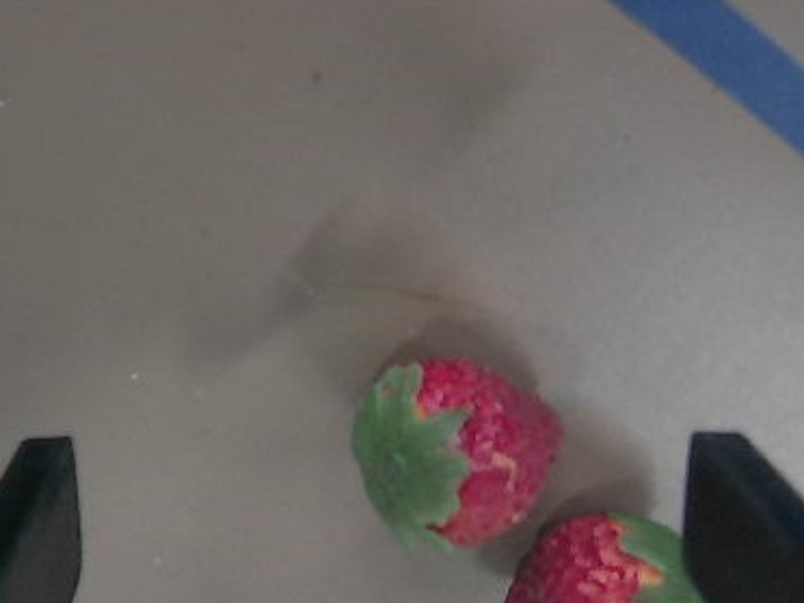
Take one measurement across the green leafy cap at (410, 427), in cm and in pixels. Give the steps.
True span ≈ 2.9 cm
Opposite edges: (410, 364), (410, 545)
Apparent span = 545 − 364 = 181 px
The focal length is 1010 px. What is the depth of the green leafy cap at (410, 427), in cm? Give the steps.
Distance from the camera = focal length × true span / apparent span = 1010 × 2.9 / 181 = 16.2 cm
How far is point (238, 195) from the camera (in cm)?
16.1
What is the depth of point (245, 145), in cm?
15.7
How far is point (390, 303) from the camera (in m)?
0.173
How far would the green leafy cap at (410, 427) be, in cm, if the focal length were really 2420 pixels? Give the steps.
Distance from the camera = focal length × true span / apparent span = 2420 × 2.9 / 181 = 38.8 cm
